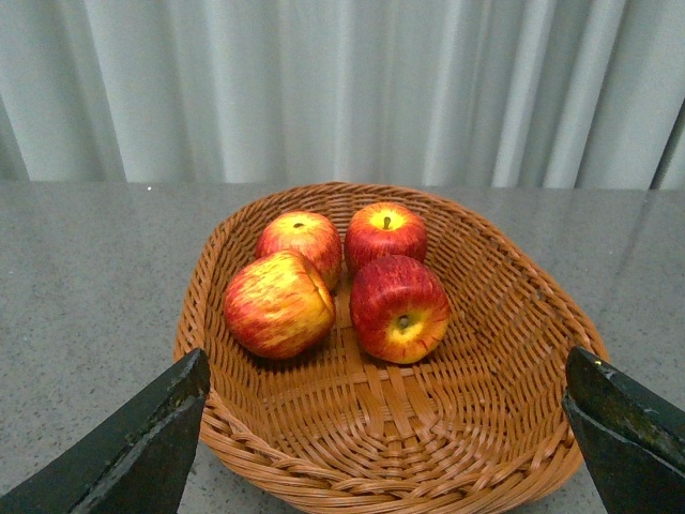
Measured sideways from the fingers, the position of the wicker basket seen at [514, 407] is 0.09 m to the right.
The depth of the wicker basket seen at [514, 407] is 0.25 m.
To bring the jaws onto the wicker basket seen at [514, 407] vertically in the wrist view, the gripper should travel 0.13 m down.
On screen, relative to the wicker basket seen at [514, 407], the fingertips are higher.
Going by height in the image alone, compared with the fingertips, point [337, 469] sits lower.
